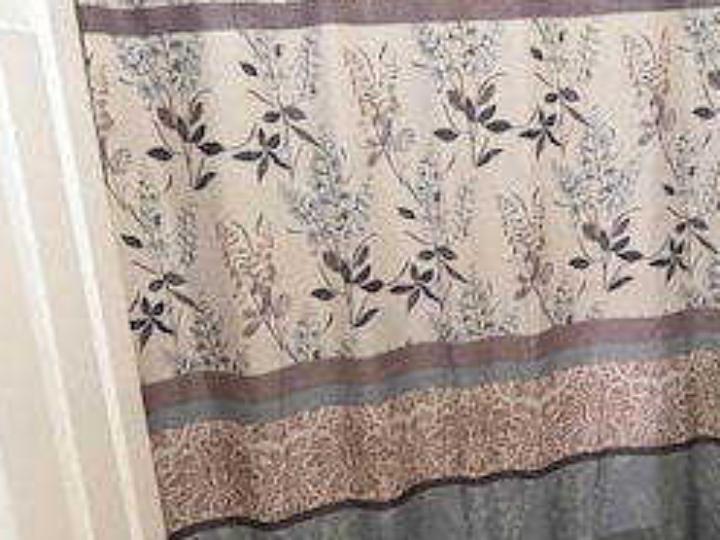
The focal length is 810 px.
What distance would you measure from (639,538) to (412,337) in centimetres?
80

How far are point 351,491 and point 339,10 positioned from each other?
3.36ft

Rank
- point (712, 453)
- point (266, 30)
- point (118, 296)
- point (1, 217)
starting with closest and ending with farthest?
point (1, 217)
point (118, 296)
point (266, 30)
point (712, 453)

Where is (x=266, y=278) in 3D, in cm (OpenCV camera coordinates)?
(-17, 1, 170)

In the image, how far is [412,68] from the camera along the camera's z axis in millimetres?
1629

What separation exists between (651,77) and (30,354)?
1413 mm

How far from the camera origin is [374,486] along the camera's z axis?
1.83m

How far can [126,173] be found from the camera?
1633 mm

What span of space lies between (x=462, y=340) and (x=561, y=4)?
749 millimetres

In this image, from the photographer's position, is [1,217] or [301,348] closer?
[1,217]

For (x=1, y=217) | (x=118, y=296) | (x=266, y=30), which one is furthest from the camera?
(x=266, y=30)

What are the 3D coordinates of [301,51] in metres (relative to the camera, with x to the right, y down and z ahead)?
(-0.10, -0.43, 1.61)

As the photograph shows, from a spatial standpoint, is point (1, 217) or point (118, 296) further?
point (118, 296)

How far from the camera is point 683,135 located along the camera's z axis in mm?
1691

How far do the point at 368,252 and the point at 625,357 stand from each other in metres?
0.65

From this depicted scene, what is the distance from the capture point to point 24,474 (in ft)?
1.96

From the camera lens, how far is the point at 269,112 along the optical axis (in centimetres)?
163

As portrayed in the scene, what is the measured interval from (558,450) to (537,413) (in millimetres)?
125

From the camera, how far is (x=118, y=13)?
1580 mm

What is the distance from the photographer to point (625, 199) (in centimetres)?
172

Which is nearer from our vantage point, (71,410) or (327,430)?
(71,410)

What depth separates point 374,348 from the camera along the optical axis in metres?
1.76

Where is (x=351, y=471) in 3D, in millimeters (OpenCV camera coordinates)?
(0, 438, 1822)
